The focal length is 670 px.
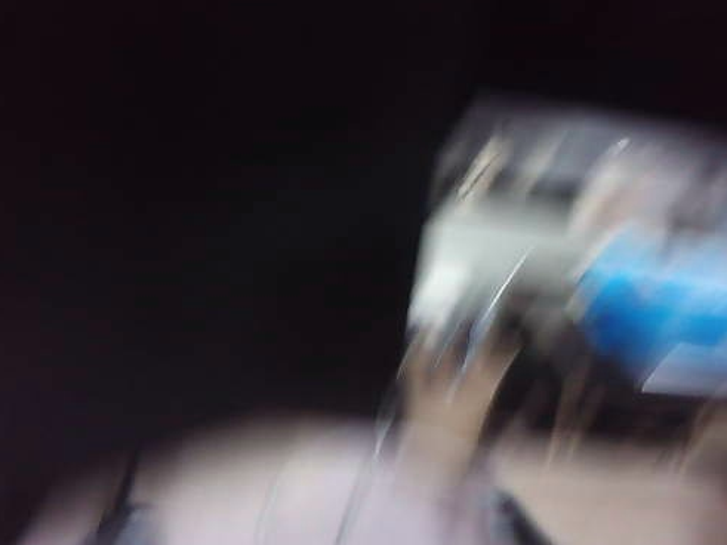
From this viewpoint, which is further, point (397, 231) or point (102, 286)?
point (397, 231)

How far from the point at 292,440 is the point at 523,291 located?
0.951 ft

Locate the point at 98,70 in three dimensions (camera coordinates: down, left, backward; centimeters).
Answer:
(-9.6, 12.5, -32.0)

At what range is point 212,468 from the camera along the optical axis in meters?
0.546

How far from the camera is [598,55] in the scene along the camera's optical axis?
17.38 inches

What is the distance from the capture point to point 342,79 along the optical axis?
40.2 cm

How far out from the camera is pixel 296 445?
1.767 ft

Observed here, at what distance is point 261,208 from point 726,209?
0.458m

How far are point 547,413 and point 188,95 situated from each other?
1.160ft

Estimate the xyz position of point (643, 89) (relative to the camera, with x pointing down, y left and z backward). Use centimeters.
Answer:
(-12.7, -19.4, -45.9)

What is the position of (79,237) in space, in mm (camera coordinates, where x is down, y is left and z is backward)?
(-18, 145, -350)

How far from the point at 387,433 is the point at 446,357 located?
0.272 ft

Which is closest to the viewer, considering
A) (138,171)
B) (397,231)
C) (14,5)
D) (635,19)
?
(14,5)

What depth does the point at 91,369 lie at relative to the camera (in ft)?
1.269

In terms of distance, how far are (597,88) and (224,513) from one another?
40.1 centimetres

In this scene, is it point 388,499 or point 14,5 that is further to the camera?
point 388,499

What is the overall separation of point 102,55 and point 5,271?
0.115 meters

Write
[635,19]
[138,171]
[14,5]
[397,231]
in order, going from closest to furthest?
[14,5], [138,171], [635,19], [397,231]

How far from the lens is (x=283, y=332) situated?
0.470m

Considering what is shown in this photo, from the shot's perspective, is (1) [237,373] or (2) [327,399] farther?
(2) [327,399]

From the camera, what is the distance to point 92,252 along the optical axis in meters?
0.358

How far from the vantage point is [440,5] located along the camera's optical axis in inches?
15.89

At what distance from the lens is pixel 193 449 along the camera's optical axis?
0.462 m
